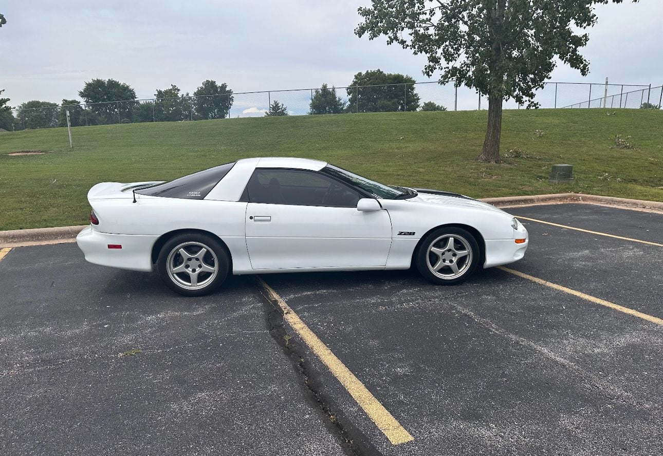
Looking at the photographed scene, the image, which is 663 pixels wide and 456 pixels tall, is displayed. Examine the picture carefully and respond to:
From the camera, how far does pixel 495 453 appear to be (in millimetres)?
2182

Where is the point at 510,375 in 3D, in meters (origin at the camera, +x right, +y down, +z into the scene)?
(1.18, 0.97, 2.87)

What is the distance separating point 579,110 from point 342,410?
105ft

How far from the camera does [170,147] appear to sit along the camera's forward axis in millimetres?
23172

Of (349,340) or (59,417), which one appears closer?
(59,417)

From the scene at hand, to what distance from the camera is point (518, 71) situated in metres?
13.0

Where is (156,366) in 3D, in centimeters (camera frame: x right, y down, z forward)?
(-122, 97, 303)

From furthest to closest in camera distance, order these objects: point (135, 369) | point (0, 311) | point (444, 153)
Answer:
1. point (444, 153)
2. point (0, 311)
3. point (135, 369)

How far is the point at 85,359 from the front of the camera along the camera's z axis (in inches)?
123

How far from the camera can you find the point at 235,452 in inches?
86.7

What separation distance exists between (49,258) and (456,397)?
17.9 ft

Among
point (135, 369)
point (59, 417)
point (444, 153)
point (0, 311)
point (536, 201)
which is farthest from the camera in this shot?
point (444, 153)

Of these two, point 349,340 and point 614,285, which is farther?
point 614,285

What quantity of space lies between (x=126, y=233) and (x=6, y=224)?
14.7ft

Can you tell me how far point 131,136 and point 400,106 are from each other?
21.2 meters

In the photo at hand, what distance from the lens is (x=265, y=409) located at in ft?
8.32

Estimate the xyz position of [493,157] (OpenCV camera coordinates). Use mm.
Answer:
(5547, -2417, 14852)

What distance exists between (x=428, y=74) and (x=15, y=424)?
14.9 meters

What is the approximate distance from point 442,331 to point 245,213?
2111 mm

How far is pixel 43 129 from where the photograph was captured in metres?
37.1

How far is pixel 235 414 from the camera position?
8.20 ft

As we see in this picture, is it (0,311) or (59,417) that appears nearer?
(59,417)

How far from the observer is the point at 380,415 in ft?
8.11
